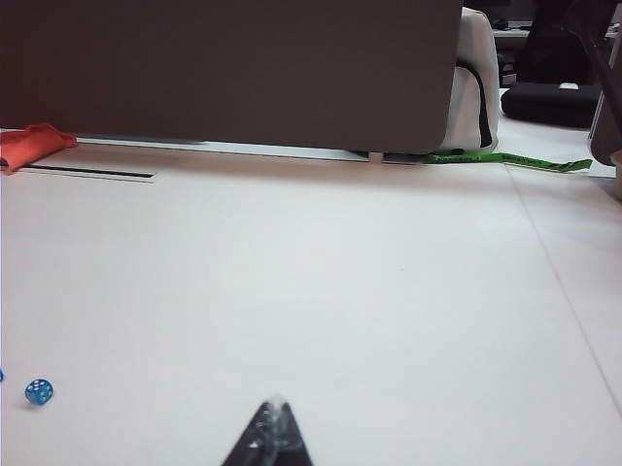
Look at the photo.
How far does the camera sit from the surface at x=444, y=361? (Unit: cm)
About 32.5 cm from the camera.
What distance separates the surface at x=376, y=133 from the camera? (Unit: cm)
Maybe 68.5 cm.
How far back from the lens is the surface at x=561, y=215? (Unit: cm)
That's 54.3 cm.
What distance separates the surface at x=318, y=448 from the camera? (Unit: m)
It's 0.263 m away.
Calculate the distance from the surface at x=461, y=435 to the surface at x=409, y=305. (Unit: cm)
Around 12.9 cm.
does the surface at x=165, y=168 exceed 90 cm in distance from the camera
no
